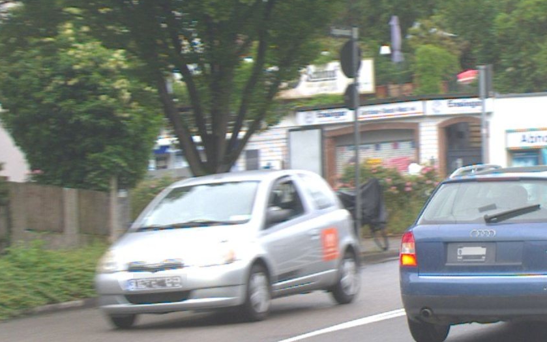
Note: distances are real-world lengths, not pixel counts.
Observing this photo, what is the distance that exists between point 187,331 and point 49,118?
2232cm

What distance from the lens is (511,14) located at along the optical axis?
66812 millimetres

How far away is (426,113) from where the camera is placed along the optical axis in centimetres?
6222

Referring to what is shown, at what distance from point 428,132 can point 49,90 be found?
871 inches

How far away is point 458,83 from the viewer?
2443 inches

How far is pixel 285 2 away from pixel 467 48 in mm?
30874

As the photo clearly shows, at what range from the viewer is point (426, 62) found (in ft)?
207

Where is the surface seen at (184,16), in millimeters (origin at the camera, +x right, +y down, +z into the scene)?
(-1267, -2201, 32035)

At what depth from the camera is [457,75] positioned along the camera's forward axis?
62.0 meters

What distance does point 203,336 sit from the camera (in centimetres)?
2081

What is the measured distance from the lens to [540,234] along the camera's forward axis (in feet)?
54.4

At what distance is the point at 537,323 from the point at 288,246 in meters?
5.66

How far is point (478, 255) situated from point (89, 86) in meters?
25.4

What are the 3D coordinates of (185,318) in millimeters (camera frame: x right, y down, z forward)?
(-919, 1538, 23331)

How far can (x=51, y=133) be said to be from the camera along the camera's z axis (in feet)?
140

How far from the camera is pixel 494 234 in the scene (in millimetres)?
16786

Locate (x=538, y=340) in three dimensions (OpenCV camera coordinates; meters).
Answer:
(2.01, 1.28, 17.00)

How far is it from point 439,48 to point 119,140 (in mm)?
21947
